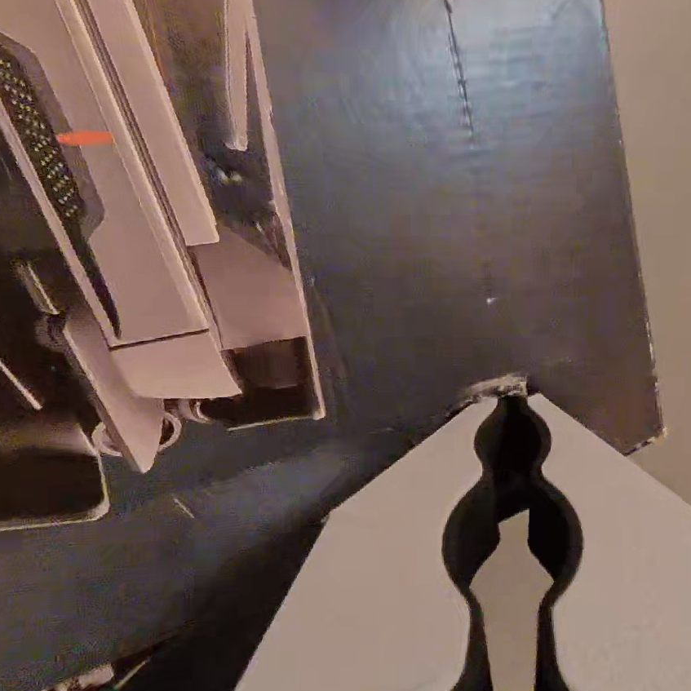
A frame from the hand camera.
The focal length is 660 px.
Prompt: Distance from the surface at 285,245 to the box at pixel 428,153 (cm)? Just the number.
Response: 2.9

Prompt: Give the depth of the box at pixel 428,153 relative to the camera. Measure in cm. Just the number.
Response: 11.9

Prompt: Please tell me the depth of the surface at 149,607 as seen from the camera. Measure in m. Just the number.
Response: 0.104

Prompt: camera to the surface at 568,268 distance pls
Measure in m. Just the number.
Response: 0.126

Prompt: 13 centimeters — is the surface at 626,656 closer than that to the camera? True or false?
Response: true

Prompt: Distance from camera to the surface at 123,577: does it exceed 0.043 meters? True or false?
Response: true

